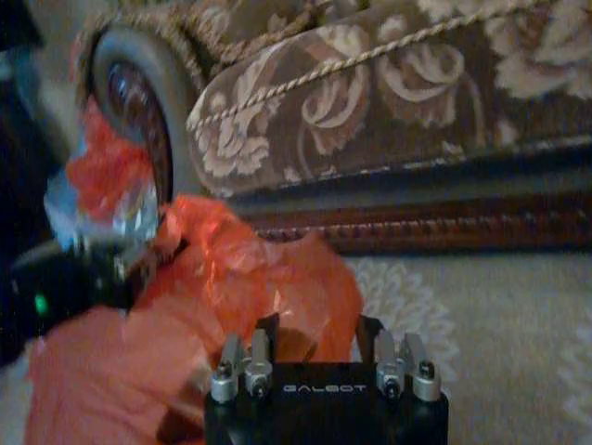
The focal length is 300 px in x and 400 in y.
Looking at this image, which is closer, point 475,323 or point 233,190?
point 475,323

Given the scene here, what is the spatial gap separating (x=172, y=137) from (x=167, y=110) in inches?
2.29

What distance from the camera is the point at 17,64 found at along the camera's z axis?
1780mm

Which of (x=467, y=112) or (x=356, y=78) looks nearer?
(x=467, y=112)

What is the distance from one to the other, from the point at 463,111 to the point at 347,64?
207 mm

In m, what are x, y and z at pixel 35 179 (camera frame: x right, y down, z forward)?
(-1.579, -0.194, 1.847)

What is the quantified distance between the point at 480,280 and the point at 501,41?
0.41 m

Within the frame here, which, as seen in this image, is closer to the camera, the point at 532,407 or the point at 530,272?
the point at 532,407

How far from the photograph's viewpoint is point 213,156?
0.72 meters

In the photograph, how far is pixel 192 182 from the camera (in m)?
0.88

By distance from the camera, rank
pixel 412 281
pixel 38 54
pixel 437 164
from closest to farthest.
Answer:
pixel 437 164 < pixel 412 281 < pixel 38 54

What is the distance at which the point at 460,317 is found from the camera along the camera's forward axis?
65.3 centimetres

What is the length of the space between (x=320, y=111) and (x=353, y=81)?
0.08 m

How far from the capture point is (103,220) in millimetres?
1064

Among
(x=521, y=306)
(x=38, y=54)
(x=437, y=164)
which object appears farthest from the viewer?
(x=38, y=54)

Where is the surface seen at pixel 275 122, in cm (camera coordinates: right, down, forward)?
(-4.3, -15.7, 63.6)

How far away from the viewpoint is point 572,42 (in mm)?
428

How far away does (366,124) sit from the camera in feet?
1.86

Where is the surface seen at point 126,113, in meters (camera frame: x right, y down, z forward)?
(-0.471, -0.227, 0.848)

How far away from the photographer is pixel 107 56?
797 millimetres

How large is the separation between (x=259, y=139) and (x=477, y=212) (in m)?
0.48

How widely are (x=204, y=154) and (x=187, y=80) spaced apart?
0.18 m

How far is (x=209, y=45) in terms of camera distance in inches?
29.68
